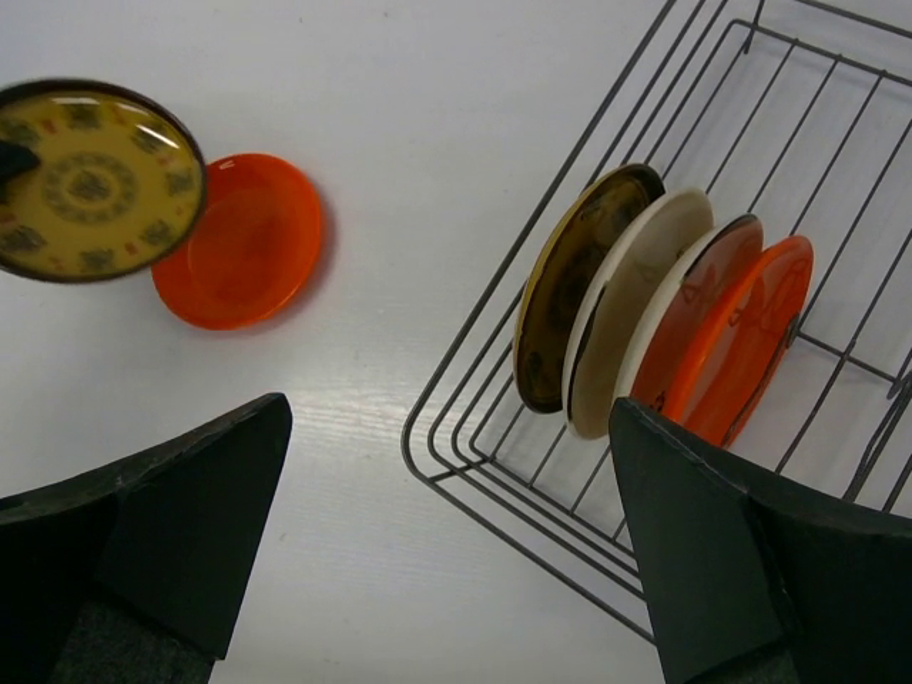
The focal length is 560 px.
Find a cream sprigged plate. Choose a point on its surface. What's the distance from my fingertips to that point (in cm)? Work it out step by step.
Where the fingertips would meet: at (446, 410), depth ≈ 14.9 cm
Cream sprigged plate: at (676, 220), depth ≈ 27.2 cm
Ahead = object depth - fingertip depth = 27.2 - 14.9 = 12.3 cm
Right of the fingertips ≈ 10.7 cm
Down from the fingertips ≈ -7.6 cm
Distance = √(ahead² + right² + down²) = √(12.3² + 10.7² + (-7.6)²) = 18.0 cm
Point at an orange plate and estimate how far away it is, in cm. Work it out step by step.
Location: (251, 252)
Edges: (202, 326), (288, 164)
Apparent size = √((288 - 202)² + (326 - 164)²) = 183 px
Actual size ≈ 14.7 cm
Distance = focal length · actual size / apparent size = 560 · 14.7 / 183 = 45.0 cm
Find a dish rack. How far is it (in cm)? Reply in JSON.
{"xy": [758, 114], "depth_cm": 40.2}
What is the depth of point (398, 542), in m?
0.381
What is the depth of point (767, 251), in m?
0.256
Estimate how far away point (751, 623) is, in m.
0.074
